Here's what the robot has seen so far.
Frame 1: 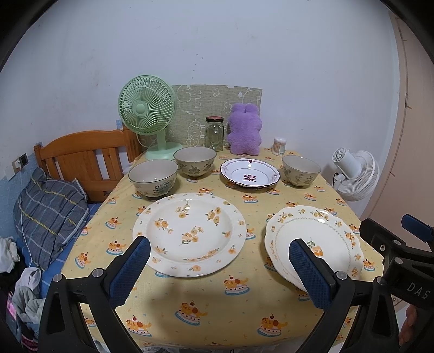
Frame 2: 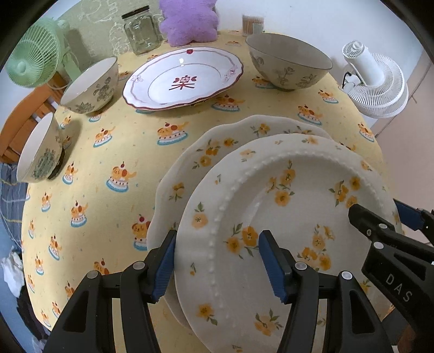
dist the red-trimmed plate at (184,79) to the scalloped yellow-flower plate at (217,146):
16.3 cm
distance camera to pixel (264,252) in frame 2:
10.1 cm
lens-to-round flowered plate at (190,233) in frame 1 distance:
30.8 cm
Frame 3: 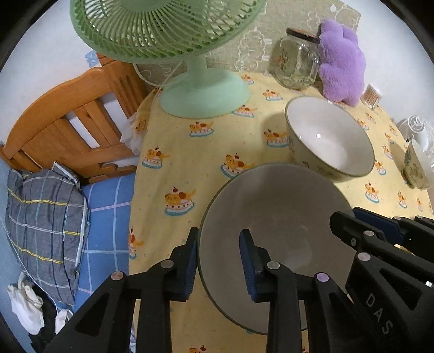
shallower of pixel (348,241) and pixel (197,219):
Pixel (348,241)
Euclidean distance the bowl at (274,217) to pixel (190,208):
9.2 cm
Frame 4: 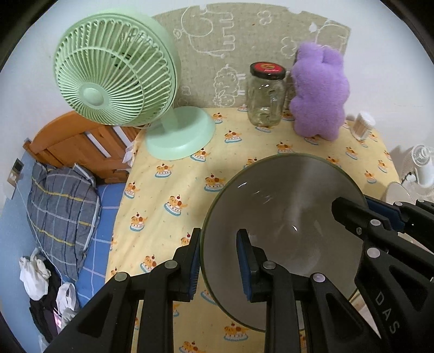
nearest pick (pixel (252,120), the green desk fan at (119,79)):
The green desk fan at (119,79)
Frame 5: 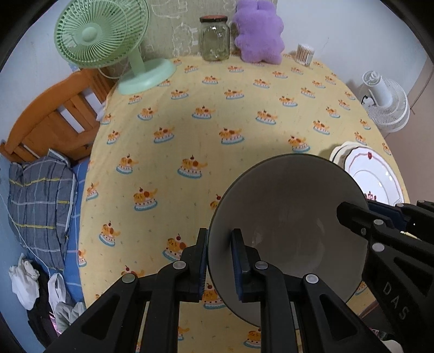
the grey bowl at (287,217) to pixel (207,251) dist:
7.3 cm
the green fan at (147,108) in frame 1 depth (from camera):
44.5 cm
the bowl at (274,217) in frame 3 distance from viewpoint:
13.5 cm
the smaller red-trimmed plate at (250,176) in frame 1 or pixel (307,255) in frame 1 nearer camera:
Pixel (307,255) in frame 1
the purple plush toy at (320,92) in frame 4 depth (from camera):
24.2 cm
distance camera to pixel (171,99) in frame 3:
25.4 cm
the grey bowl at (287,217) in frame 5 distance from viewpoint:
12.9 cm
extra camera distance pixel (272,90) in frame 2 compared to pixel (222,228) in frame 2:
9.9 cm
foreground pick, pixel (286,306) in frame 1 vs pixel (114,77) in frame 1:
Pixel (286,306) in frame 1
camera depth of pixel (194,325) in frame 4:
19.5 cm
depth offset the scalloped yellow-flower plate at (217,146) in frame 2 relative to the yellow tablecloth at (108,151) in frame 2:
-4.1 cm
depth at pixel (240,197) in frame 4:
11.3 cm
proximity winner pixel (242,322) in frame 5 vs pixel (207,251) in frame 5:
Pixel (207,251) in frame 5
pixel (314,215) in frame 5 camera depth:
12.4 cm
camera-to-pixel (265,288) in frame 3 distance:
6.4 cm
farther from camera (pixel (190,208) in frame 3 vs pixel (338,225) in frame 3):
Pixel (190,208) in frame 3
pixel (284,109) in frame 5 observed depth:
28.3 cm
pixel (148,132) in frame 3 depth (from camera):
24.1 cm
